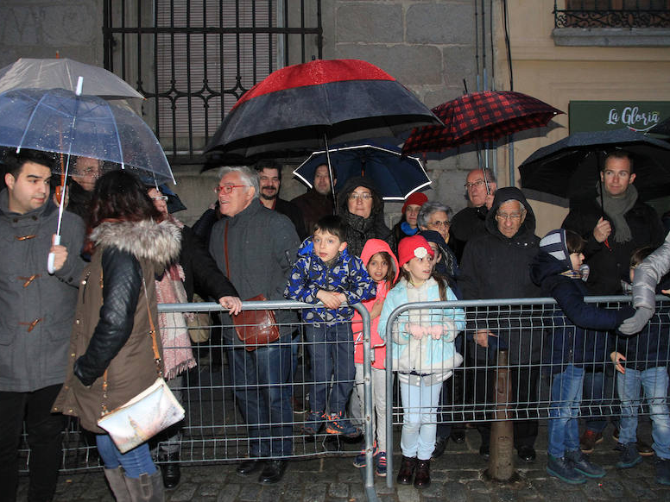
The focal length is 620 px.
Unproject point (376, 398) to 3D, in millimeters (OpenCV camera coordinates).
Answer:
(301, 1057, 4456)

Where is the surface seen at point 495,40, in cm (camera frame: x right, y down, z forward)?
(208, -274, 803)

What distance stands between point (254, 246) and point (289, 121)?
93 cm

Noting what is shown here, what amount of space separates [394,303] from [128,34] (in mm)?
5800

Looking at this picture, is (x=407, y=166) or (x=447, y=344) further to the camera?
(x=407, y=166)

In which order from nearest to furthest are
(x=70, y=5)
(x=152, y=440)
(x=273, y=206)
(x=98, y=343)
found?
(x=98, y=343) < (x=152, y=440) < (x=273, y=206) < (x=70, y=5)

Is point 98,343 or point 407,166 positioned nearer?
point 98,343

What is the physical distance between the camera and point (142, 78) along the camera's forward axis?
8187 millimetres

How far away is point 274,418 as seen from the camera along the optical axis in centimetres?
431

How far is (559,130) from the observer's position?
8.10 metres

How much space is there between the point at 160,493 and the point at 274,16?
657cm

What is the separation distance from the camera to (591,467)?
4299 mm

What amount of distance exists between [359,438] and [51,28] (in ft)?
21.4

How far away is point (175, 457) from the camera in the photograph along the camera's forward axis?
14.4 feet

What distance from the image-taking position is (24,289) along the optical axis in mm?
3510

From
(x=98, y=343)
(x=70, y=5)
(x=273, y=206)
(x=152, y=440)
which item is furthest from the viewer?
(x=70, y=5)

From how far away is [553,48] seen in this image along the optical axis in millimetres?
8059

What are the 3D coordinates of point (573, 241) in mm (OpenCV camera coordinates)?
(1680, -70, 4337)

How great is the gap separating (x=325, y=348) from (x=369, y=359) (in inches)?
12.1

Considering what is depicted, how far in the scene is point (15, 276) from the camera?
3.50 m

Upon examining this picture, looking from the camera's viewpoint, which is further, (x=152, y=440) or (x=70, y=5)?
(x=70, y=5)

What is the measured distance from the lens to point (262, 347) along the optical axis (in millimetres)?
4285

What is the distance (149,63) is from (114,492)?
624cm
